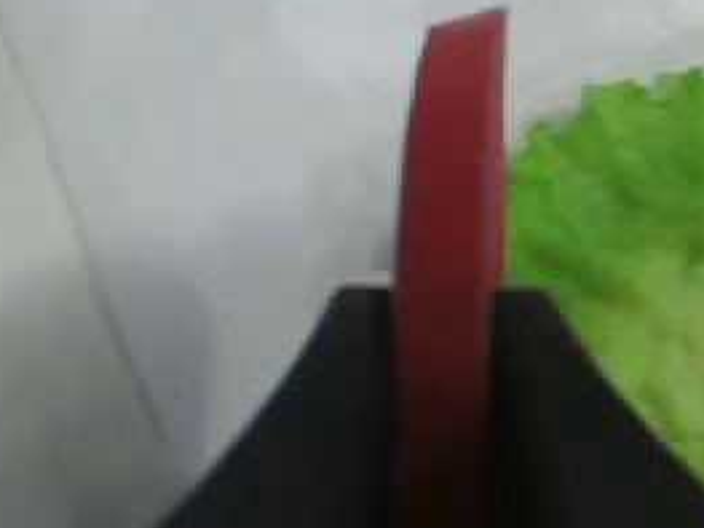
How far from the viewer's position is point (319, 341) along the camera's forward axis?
10.7 cm

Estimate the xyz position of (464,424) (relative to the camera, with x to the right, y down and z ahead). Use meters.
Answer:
(0.009, 0.012, 0.102)

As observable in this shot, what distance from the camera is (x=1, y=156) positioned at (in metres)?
0.262

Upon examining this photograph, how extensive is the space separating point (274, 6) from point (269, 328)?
0.209 ft

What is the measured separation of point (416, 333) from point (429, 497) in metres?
0.012

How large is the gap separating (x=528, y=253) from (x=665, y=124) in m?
0.035

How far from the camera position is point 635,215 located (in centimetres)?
24.2

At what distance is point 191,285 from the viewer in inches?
10.44

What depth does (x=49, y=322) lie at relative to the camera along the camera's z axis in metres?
0.267

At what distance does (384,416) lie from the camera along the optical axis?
99 mm

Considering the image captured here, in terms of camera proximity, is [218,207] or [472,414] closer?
[472,414]

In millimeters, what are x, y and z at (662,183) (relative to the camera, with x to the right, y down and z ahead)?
(57, -15, 240)

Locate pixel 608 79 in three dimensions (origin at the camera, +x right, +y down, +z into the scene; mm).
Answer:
(51, -36, 256)

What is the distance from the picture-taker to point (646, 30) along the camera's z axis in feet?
0.835

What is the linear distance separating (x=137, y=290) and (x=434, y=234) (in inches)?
6.64

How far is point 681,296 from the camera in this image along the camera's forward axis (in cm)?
24.5

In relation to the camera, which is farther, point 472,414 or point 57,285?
point 57,285

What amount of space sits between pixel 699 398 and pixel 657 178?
42 millimetres

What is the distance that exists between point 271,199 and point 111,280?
0.035m

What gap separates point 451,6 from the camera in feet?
0.838

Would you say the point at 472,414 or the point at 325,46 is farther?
the point at 325,46
